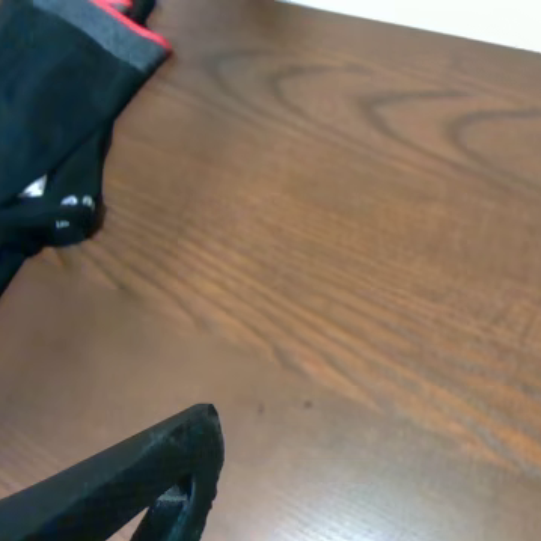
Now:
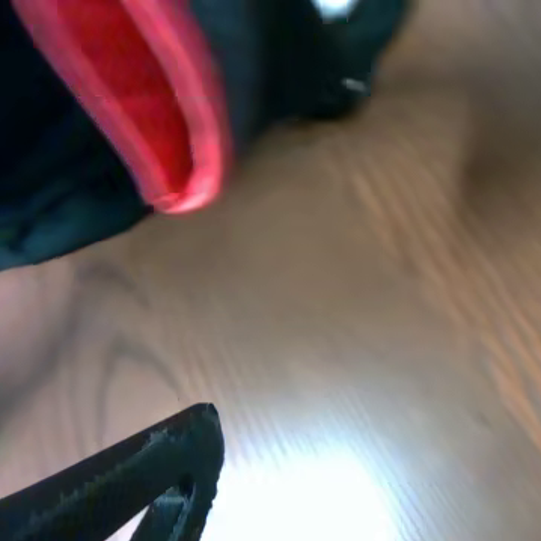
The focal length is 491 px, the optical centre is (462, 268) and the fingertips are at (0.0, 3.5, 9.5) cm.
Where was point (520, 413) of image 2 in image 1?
[334, 383]
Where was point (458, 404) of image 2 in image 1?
[284, 404]
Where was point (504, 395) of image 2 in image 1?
[315, 377]
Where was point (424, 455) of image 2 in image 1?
[277, 458]
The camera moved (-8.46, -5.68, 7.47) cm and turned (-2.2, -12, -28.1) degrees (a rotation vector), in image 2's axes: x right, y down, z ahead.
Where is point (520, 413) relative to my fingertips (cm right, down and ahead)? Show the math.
Same point in image 1: (334, 383)
Lens distortion: small
With the camera's turn undone = (334, 383) rotated by (2.2, 12, 28.1) degrees = (404, 314)
Shift in x = 404 - 520 = -116 px
Pixels from centre = 404 - 462 = -58 px
Depth = (focal length * move right - pixels from centre * move ahead) / shift = (491 * (-8.46) - (-58) * 7.47) / (-116) = (-4153.86 - (-433.26)) / (-116) = -3720.6 / (-116) = 32.1 cm
Right of the camera = (x - centre x) * depth / focal length = (520 - 462) * 32.1 / 491 = 3.8 cm
Down from the camera = (y - centre y) * depth / focal length = (413 - 268) * 32.1 / 491 = 9.5 cm
From the fingertips = (right, down, depth) - fingertips = (3.8, 9.5, 32.1) - (0.0, 3.5, 9.5) = (3.8, 6.0, 22.6) cm
Between the fingers? no
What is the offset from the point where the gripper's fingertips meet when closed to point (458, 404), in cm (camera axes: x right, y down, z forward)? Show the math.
Same point in image 1: (284, 404)
Lens distortion: small
With the camera's turn undone = (284, 404) rotated by (2.2, 12, 28.1) degrees = (356, 308)
Shift in x = 356 - 458 = -102 px
Pixels from centre = 356 - 462 = -106 px
Depth = (focal length * move right - pixels from centre * move ahead) / shift = (491 * (-8.46) - (-106) * 7.47) / (-102) = (-4153.86 - (-791.82)) / (-102) = -3362.04 / (-102) = 33.0 cm
Right of the camera = (x - centre x) * depth / focal length = (458 - 462) * 33.0 / 491 = -0.3 cm
Down from the camera = (y - centre y) * depth / focal length = (404 - 268) * 33.0 / 491 = 9.1 cm
From the fingertips = (right, down, depth) - fingertips = (-0.3, 9.1, 33.0) - (0.0, 3.5, 9.5) = (-0.3, 5.6, 23.5) cm
Between the fingers? no
